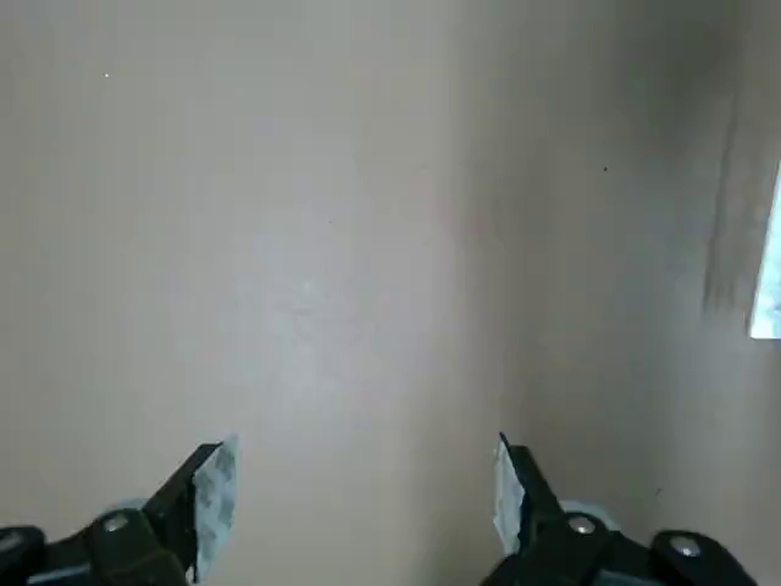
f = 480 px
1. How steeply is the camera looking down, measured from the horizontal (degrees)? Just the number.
78
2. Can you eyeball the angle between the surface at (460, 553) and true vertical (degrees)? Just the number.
90
